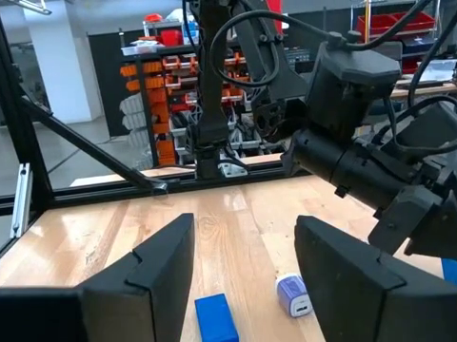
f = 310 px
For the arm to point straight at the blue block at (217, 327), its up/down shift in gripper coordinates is 8 in down.
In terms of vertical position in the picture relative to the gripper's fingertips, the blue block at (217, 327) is further down.
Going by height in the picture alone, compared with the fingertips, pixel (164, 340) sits lower.
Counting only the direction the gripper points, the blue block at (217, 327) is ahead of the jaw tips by 5 in.
